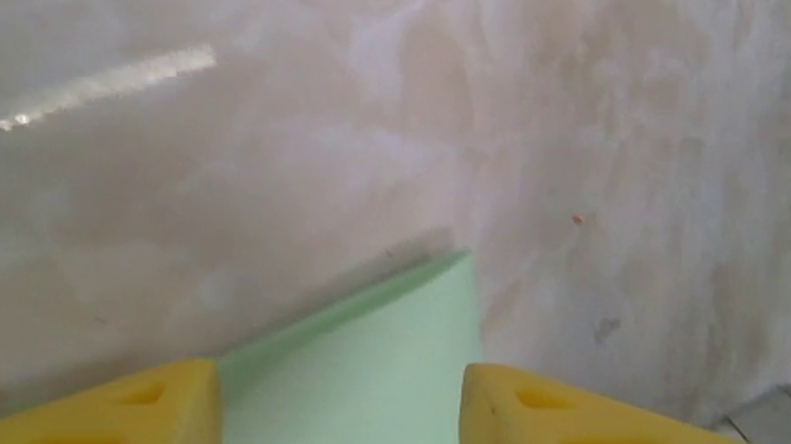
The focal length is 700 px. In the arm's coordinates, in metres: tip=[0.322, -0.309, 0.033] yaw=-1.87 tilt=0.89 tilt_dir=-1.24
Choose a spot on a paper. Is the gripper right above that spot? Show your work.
Paper: pixel (375, 366)
Spot straight below the gripper: (263, 368)
Offset right in the image ≈ 0.024 m
Offset up in the image ≈ -0.003 m
Image right, in the arm's axes = (cos(yaw), sin(yaw)) = (cos(-1.87), sin(-1.87)) = (-0.295, -0.956)
Image up, in the arm's axes = (-sin(yaw), cos(yaw)) = (0.956, -0.295)
Move = offset right · image right + offset up · image up = 0.024 · (-0.295, -0.956) + (-0.003) · (0.956, -0.295) = (-0.010, -0.022) m
Goal = tip + move = (0.322, -0.309) + (-0.010, -0.022) = (0.312, -0.331) m
Length of the move = √((-0.010)² + (-0.022)²) = 0.024 m
Lined up (within 0.02 m)? 0.024 ≥ 0.02, so no
